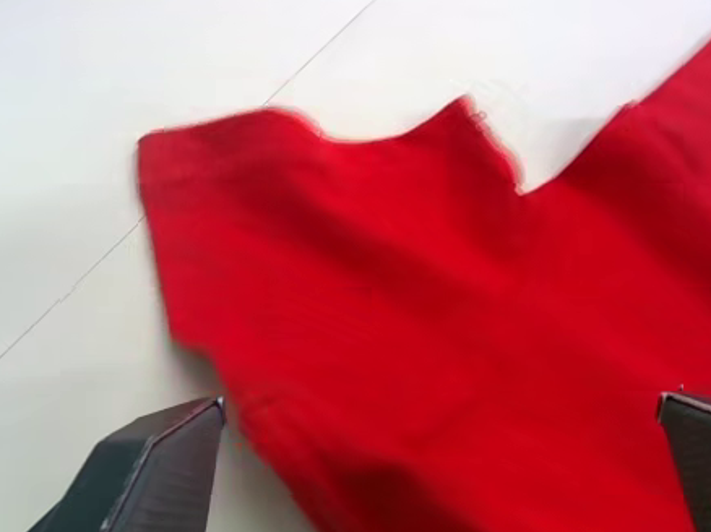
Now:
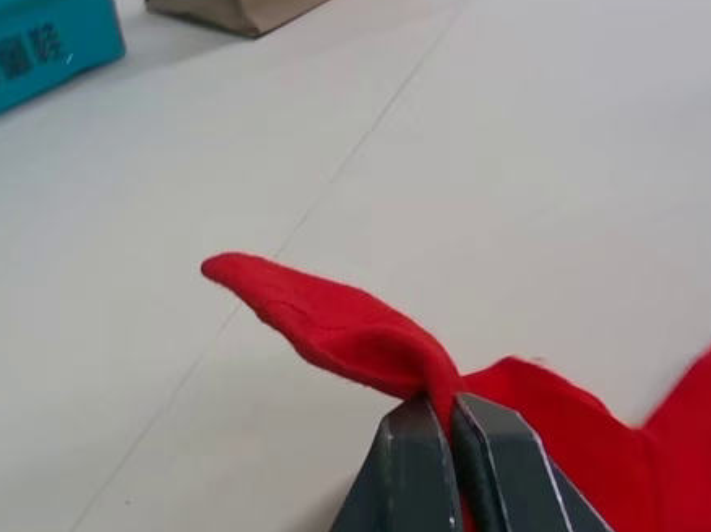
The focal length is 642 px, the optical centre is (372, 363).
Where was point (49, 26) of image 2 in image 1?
out of view
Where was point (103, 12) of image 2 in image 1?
out of view
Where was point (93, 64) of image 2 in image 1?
out of view
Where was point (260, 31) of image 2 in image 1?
out of view
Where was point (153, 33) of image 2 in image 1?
out of view
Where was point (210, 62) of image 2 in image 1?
out of view
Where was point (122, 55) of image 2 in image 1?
out of view
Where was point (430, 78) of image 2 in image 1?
out of view
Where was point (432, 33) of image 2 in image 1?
out of view
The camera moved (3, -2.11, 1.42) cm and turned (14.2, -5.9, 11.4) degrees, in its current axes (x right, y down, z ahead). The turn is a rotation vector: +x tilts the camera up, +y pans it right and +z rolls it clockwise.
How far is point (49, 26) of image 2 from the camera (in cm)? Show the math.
In image 1: out of view, so can't triangulate
Depth by eye: about 33.8 cm
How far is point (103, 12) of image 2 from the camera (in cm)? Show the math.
In image 1: out of view, so can't triangulate
Depth by eye: about 35.6 cm
